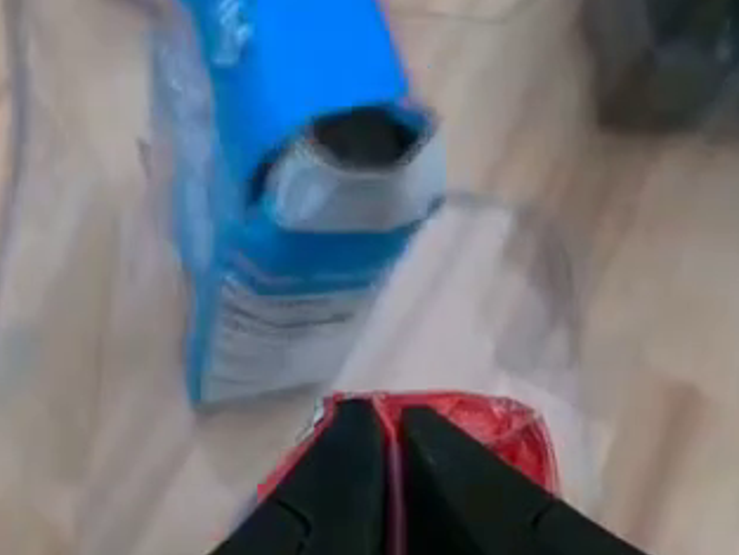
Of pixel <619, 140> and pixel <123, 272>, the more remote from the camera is pixel <619, 140>.
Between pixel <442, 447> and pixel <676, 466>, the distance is 178 millimetres.
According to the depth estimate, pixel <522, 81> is 288 millimetres from the camera.
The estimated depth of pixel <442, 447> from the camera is 89 millimetres.
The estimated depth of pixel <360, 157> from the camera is 102 millimetres.
